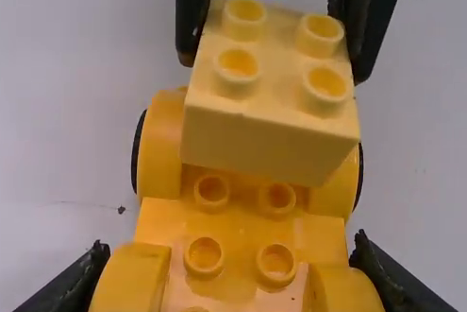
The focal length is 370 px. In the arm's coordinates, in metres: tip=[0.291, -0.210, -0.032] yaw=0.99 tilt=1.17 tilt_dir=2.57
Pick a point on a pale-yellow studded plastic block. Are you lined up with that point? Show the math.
Pale-yellow studded plastic block: at (269, 138)
Where the gripper would land if it went straight down: (222, 265)
Error right in the picture ≈ 0.009 m
Error up in the picture ≈ 0.008 m
Picture right, in the arm's axes = (cos(yaw), sin(yaw)) = (cos(0.99), sin(0.99)) = (0.549, 0.836)
Picture up, in the arm's axes = (-sin(yaw), cos(yaw)) = (-0.836, 0.549)
Move = error right · picture right + error up · picture up = 0.009 · (0.549, 0.836) + 0.008 · (-0.836, 0.549) = (-0.002, 0.012) m
New position = tip + move = (0.291, -0.210) + (-0.002, 0.012) = (0.289, -0.198) m
Distance to move = √((-0.002)² + 0.012²) = 0.012 m
Lined up (within 0.02 m)? 0.012 < 0.02, so yes
